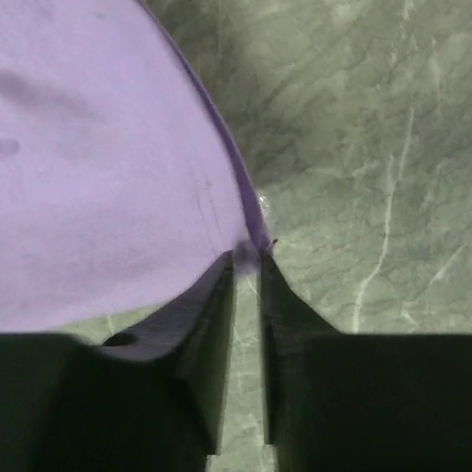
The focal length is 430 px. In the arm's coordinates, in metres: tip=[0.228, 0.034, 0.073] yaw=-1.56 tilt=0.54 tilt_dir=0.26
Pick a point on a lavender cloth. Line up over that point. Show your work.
Lavender cloth: at (77, 182)
Going straight down, the gripper lands at: (271, 202)
Error right in the image ≈ -0.092 m
Error up in the image ≈ 0.010 m
Image right, in the arm's axes = (cos(yaw), sin(yaw)) = (cos(-1.56), sin(-1.56)) = (0.011, -1.000)
Image up, in the arm's axes = (-sin(yaw), cos(yaw)) = (1.000, 0.011)
Move = error right × image right + error up × image up = -0.092 × (0.011, -1.000) + 0.010 × (1.000, 0.011) = (0.009, 0.092) m
Goal = tip + move = (0.228, 0.034) + (0.009, 0.092) = (0.237, 0.126) m
Length of the move = √(0.009² + 0.092²) = 0.092 m
Already lined up (within 0.02 m)? 0.092 ≥ 0.02, so no
